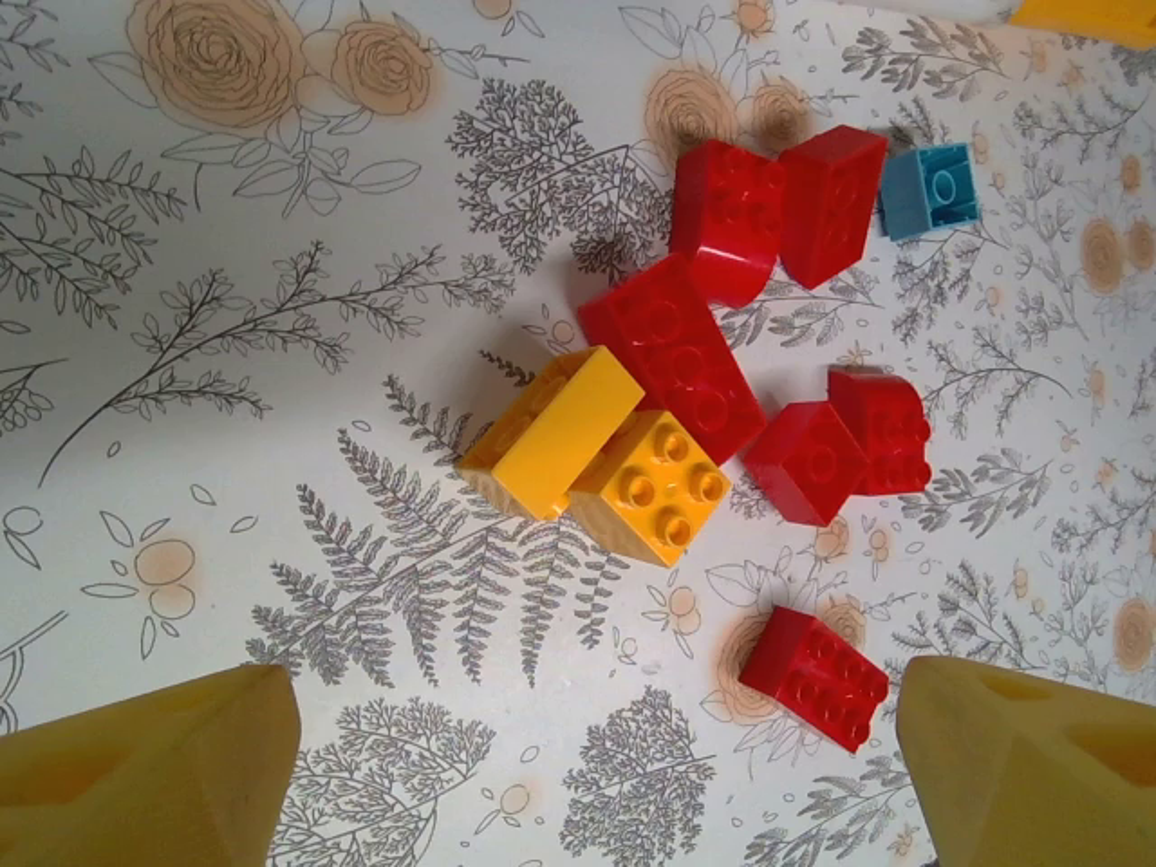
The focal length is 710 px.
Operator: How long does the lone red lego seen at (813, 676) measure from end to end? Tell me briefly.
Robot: Maybe 5 cm.
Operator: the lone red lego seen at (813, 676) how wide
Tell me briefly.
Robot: Roughly 3 cm.
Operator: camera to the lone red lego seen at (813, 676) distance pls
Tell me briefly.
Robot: Approximately 24 cm.
